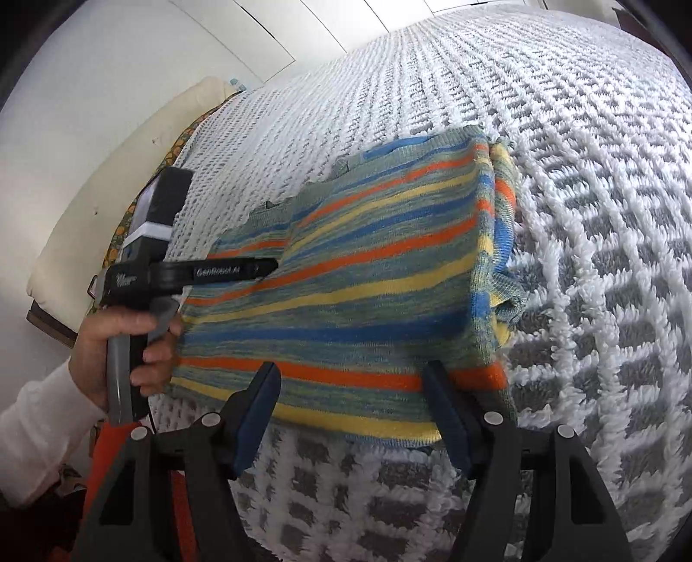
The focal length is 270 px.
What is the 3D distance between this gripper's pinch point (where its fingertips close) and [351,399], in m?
0.024

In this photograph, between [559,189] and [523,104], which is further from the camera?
[523,104]

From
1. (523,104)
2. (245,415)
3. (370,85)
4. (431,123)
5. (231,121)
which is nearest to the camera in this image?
(245,415)

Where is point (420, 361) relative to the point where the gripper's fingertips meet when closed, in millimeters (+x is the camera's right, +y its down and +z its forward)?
(36, -4, 1)

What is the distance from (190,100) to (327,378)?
6.307 feet

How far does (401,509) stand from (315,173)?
0.421 meters

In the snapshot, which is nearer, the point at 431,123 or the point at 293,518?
the point at 293,518

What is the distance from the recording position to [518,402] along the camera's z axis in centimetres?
9.9

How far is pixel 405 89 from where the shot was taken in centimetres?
38.2

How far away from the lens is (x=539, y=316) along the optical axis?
11.3 cm

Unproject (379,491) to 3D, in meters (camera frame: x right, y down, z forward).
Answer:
(0.017, 0.103, 0.115)

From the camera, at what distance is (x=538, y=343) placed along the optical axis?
0.351 feet

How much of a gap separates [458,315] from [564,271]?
71mm

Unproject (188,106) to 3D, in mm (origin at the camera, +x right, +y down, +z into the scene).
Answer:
(-994, -1197, 1125)

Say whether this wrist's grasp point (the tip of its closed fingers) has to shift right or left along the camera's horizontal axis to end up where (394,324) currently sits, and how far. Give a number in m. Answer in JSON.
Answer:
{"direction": "right", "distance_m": 0.025}

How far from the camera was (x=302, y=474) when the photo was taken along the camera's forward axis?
0.148 metres

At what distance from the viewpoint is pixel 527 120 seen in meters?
0.182

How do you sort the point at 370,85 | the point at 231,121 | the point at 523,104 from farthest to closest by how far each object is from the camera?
1. the point at 231,121
2. the point at 370,85
3. the point at 523,104

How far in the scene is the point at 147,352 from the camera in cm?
18.7

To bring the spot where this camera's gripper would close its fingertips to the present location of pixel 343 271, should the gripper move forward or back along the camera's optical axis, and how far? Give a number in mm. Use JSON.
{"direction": "forward", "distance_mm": 62}

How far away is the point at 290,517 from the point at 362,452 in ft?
0.255

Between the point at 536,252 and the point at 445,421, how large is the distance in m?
0.114

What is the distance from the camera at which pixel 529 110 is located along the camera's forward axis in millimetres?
184

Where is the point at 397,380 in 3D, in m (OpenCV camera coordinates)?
(0.025, 0.043, 0.133)

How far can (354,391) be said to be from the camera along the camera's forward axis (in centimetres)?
14.4

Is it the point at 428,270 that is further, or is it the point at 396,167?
the point at 396,167

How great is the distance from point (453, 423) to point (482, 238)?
9.9 cm
